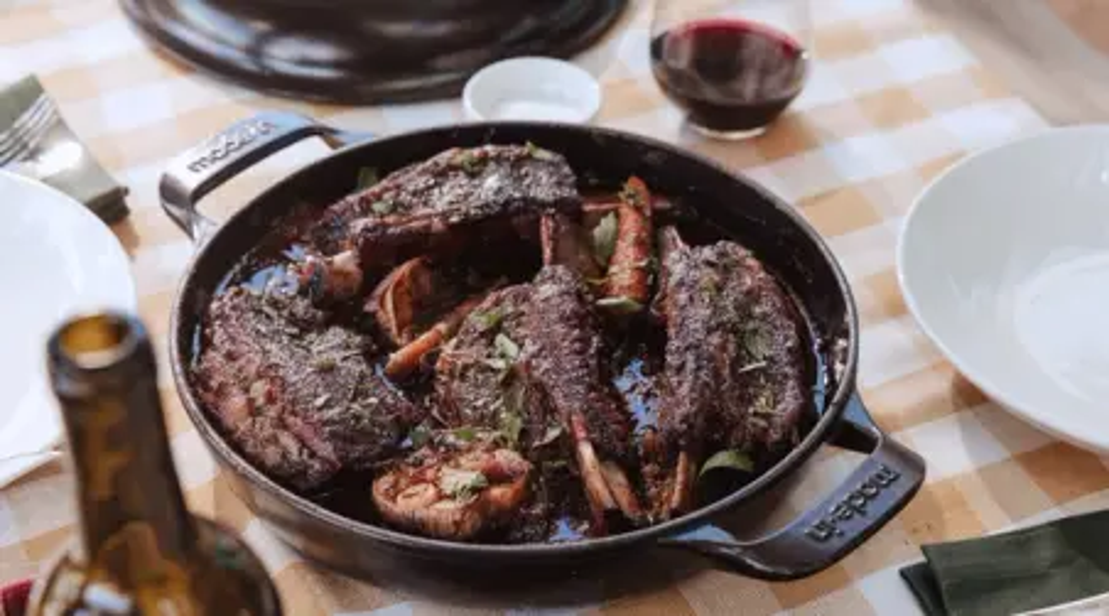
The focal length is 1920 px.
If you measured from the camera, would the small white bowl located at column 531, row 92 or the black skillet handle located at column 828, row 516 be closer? The black skillet handle
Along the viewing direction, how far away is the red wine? About 1.098 m
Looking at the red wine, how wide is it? About 0.088 m
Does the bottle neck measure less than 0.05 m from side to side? Yes
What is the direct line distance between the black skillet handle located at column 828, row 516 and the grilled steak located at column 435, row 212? About 0.252 m
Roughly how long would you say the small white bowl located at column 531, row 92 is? About 0.081 m
